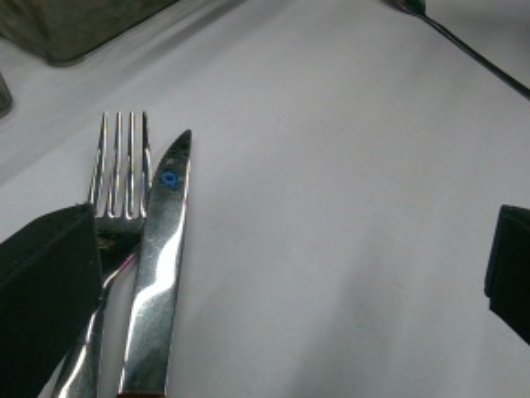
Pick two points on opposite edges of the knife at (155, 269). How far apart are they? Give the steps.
True size ≈ 1.3 cm
Endpoints: (138, 268), (178, 272)
Apparent size = √((178 − 138)² + (272 − 268)²) = 40 px
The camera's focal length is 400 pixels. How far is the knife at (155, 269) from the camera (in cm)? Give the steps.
Depth = focal length × true size / apparent size = 400 × 1.3 / 40 = 13.0 cm
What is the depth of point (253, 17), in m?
0.256
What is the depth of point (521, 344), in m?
0.137
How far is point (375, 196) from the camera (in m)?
0.172
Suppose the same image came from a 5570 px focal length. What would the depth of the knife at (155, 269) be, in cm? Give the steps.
Depth = focal length × true size / apparent size = 5570 × 1.3 / 40 = 181.0 cm
